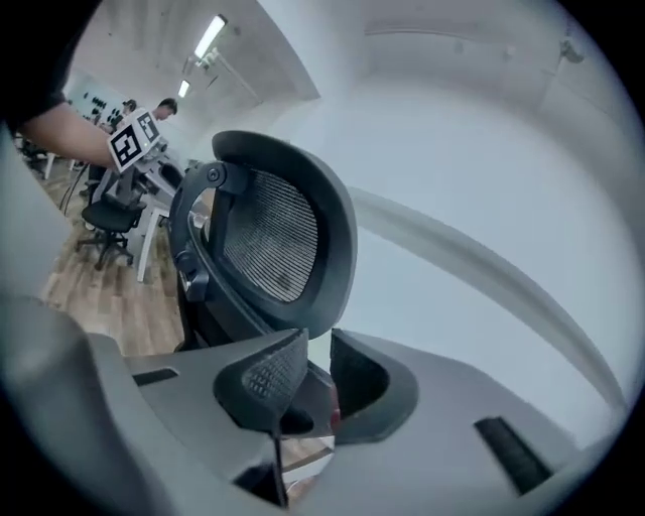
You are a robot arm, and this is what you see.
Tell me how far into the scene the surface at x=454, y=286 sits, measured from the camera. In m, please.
Depth: 0.711 metres.

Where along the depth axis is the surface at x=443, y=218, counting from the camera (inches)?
About 25.0 inches from the camera.

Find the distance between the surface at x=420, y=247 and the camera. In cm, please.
It's roughly 83.5 centimetres from the lens.

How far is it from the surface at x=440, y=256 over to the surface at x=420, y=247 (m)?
That's roughly 0.134 metres.

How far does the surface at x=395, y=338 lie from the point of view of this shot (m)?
Roughly 0.780 metres from the viewpoint.

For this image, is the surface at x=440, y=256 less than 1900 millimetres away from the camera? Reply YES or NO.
YES

